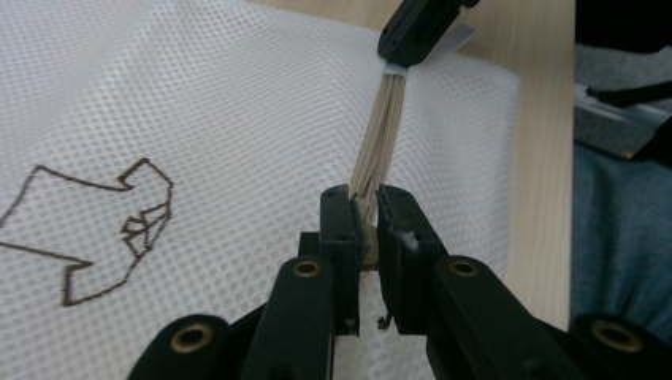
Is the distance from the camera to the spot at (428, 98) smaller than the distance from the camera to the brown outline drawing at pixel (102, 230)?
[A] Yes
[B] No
B
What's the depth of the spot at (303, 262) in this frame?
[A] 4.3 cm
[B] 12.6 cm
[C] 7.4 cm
C
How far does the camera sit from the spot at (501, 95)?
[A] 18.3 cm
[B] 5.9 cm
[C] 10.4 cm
A
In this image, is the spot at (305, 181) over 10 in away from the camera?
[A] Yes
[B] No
B
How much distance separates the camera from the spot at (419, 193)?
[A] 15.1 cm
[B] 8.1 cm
A
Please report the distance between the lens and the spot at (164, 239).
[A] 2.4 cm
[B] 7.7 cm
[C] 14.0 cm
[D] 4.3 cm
C
